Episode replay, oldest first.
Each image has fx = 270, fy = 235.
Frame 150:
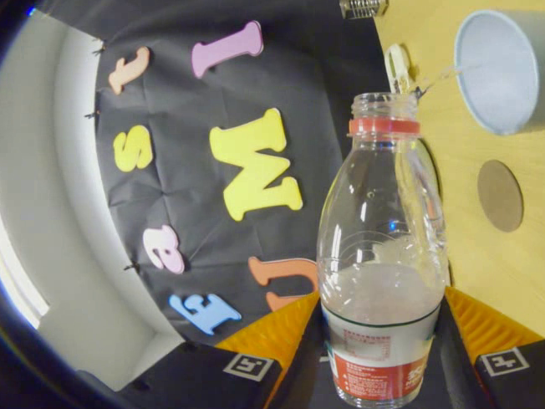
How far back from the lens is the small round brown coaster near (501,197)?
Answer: 9.1 inches or so.
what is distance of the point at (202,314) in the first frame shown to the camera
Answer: I'd say 46.6 inches.
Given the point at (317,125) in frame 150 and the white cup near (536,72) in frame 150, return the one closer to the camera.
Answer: The white cup near (536,72) in frame 150 sits closer.
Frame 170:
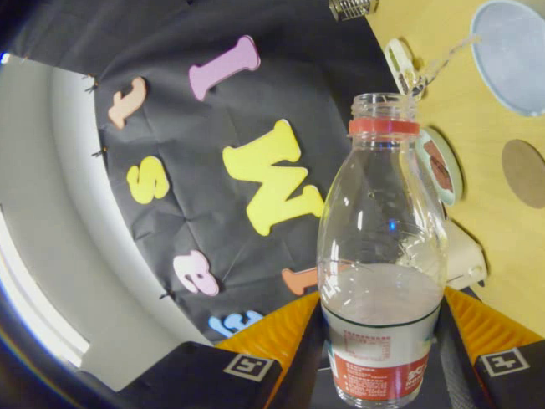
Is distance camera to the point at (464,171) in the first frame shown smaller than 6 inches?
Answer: no
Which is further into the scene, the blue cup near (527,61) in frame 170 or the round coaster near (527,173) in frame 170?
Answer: The round coaster is farther.
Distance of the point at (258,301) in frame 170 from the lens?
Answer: Its depth is about 42.3 inches.
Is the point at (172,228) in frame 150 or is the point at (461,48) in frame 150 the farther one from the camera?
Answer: I think the point at (172,228) in frame 150.
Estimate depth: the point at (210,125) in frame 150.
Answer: It's 35.1 inches away.
